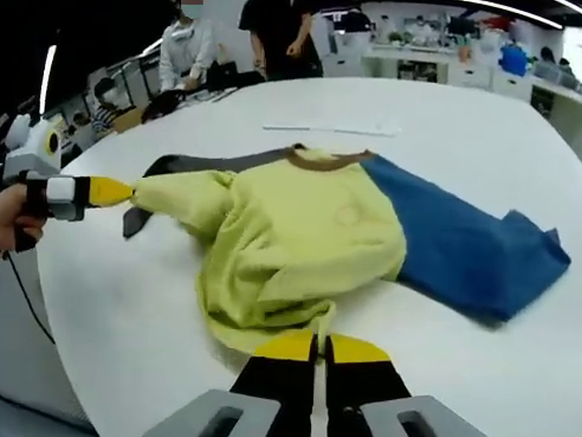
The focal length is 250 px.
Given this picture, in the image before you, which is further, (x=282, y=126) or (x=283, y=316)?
(x=282, y=126)

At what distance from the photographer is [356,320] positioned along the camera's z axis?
0.174 metres

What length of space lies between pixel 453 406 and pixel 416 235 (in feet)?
0.528

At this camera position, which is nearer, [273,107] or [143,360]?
[143,360]

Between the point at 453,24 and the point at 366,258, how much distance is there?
6.260 metres

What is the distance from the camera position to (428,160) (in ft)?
1.069

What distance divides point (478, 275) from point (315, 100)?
648 millimetres

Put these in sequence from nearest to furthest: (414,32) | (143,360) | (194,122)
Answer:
1. (143,360)
2. (194,122)
3. (414,32)

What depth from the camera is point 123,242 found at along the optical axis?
31.6 cm

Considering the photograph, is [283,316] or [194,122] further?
[194,122]

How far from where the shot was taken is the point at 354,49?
6.230 feet

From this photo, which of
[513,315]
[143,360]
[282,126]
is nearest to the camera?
[513,315]

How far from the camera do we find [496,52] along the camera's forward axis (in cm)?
123.2

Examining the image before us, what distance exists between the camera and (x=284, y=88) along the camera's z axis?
2.978 ft

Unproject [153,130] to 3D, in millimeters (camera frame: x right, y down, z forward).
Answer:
(-580, -357, 885)

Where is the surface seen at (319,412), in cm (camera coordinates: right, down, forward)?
(1.5, 12.5, 12.6)

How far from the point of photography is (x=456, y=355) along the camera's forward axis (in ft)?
0.426

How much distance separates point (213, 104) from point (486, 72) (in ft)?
6.742

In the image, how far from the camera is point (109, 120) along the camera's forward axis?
137.8cm

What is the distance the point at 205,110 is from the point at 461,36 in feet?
18.985

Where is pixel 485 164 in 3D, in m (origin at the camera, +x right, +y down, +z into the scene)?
(0.296, -0.085, 0.294)

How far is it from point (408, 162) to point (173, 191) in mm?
307

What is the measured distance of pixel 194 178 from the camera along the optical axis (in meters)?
0.230
